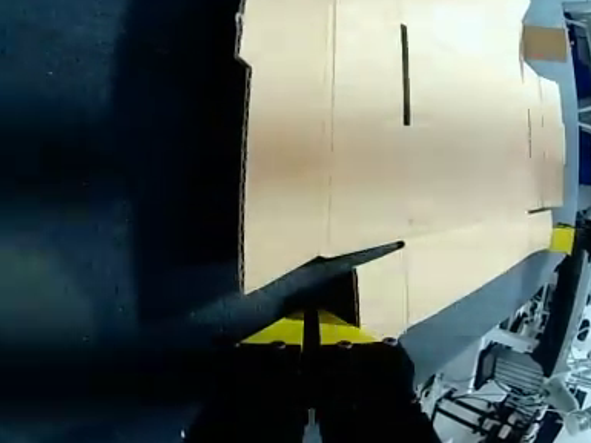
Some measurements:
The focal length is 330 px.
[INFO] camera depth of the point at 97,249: 7.0 centimeters
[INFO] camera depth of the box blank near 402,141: 11.7 centimeters
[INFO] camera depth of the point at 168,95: 7.3 centimeters
